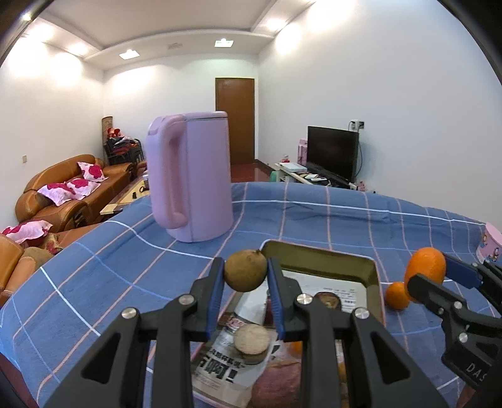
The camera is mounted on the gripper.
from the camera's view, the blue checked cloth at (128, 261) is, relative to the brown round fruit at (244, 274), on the left.
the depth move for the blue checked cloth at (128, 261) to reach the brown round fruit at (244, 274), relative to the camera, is closer
